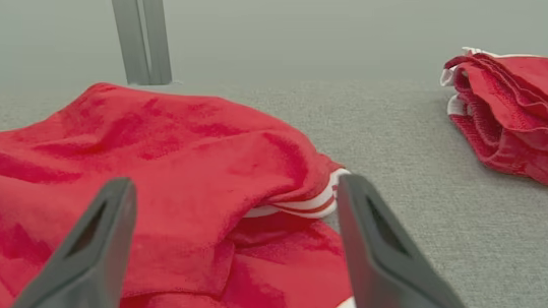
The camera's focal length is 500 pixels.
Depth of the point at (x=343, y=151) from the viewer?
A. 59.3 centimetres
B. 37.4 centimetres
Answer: B. 37.4 centimetres
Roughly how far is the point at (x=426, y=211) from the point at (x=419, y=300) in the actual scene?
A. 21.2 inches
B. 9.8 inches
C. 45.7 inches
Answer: B. 9.8 inches
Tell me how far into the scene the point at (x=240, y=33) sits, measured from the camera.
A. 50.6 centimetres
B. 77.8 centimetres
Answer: B. 77.8 centimetres
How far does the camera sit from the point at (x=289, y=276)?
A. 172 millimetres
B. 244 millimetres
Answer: B. 244 millimetres
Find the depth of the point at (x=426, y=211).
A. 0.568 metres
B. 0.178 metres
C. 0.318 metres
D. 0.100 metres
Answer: C. 0.318 metres
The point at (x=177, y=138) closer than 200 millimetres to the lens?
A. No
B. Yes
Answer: A. No
